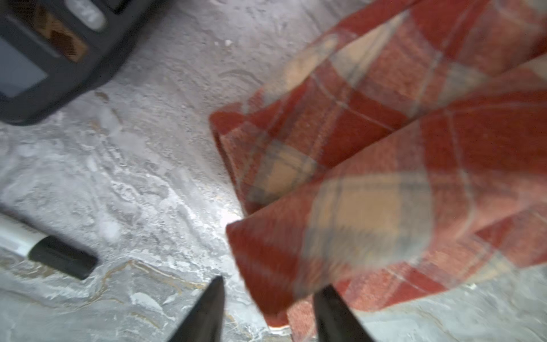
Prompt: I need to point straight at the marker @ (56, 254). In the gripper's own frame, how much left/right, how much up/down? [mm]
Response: Left: 150 mm, down: 20 mm

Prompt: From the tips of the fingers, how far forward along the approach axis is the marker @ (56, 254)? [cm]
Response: 3.5 cm

